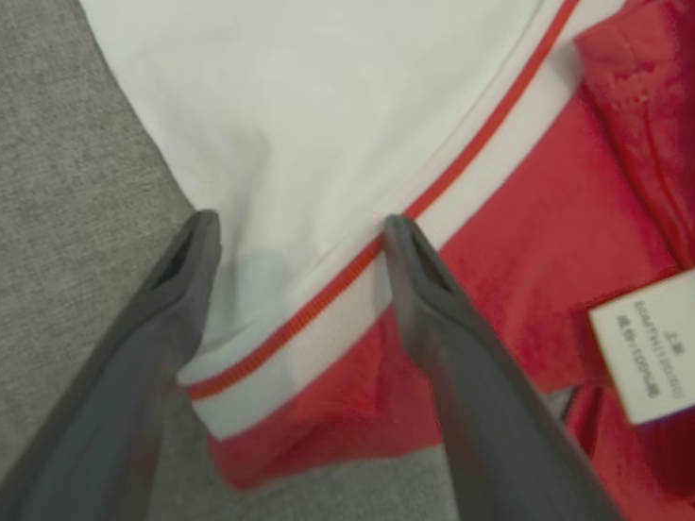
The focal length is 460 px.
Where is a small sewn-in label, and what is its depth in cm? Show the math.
Location: (657, 328)
Endpoints: (645, 287), (690, 405)
Span in the image = sqrt((690 - 645)^2 + (405 - 287)^2) = 126 px
Real span ≈ 2.6 cm
Distance from the camera = focal length * real span / span in the image = 460 * 2.6 / 126 = 9.5 cm
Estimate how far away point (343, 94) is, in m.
0.12
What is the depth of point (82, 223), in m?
0.10
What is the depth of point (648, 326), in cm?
9.5
